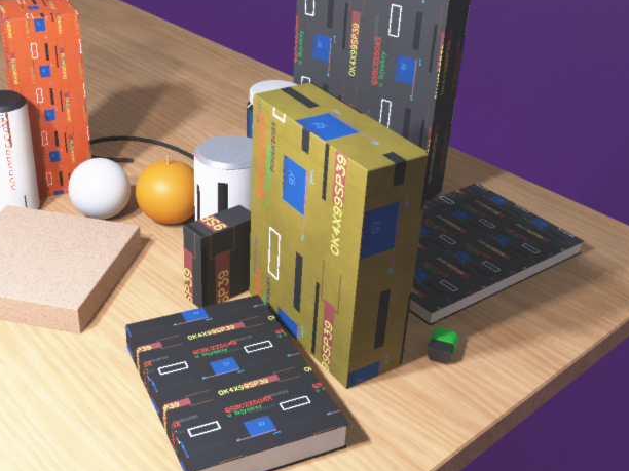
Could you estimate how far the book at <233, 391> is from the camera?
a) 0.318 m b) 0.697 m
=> b)
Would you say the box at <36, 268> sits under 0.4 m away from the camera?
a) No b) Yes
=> a)
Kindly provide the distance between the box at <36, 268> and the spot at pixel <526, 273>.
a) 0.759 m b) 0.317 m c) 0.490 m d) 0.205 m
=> c)
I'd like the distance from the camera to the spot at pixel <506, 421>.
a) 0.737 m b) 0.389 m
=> a)
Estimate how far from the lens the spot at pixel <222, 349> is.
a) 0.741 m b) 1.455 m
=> a)
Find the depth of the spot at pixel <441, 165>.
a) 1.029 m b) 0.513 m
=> a)
